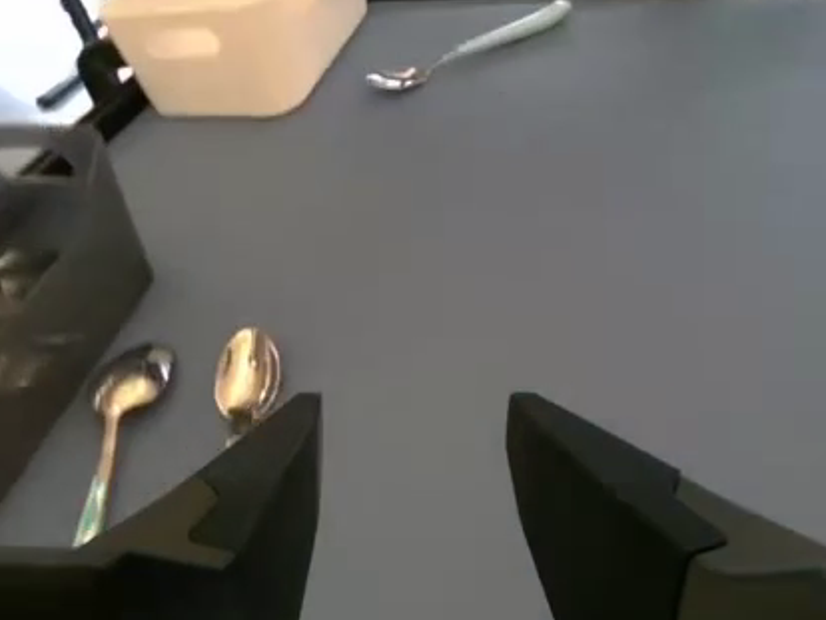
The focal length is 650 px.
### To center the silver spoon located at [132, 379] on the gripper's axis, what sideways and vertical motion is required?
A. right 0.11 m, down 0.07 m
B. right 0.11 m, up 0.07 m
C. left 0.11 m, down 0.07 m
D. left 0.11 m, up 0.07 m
C

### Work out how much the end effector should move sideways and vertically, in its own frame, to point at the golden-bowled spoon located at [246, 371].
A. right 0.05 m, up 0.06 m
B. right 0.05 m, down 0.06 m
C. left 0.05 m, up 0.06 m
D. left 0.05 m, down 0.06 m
D

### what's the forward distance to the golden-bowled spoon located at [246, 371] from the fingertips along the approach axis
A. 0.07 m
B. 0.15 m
B

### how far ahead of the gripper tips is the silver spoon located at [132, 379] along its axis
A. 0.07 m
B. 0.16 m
B

